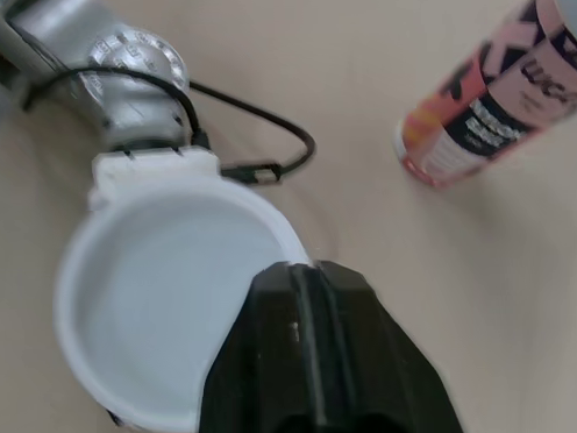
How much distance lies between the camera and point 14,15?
240 millimetres

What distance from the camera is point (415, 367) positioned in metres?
0.065

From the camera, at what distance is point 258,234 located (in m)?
0.114

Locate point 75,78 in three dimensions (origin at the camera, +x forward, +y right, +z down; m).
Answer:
(0.239, -0.115, -0.074)

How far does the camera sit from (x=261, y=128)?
0.313 meters

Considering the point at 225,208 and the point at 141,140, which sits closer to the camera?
the point at 225,208

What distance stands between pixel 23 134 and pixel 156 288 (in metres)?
0.219

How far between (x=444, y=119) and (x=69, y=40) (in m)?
0.229

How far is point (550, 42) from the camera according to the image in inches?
8.92

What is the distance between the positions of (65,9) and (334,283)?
0.820 ft

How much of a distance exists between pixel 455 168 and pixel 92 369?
0.922 feet

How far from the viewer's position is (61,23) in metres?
0.243

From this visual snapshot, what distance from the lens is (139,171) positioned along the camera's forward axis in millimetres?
190

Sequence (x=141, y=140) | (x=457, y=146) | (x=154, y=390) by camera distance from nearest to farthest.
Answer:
(x=154, y=390), (x=141, y=140), (x=457, y=146)

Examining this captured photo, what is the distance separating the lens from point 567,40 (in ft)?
0.728

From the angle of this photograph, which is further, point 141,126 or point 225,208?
point 141,126

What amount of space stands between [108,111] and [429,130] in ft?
0.672

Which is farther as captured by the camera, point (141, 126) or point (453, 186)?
point (453, 186)

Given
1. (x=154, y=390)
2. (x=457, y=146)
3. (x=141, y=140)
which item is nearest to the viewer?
(x=154, y=390)

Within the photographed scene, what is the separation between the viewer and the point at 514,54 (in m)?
0.244

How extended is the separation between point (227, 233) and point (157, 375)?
38 mm

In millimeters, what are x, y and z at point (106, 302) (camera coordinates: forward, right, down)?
(109, -45, 21)

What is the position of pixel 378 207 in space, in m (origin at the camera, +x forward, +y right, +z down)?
(0.327, 0.064, -0.006)
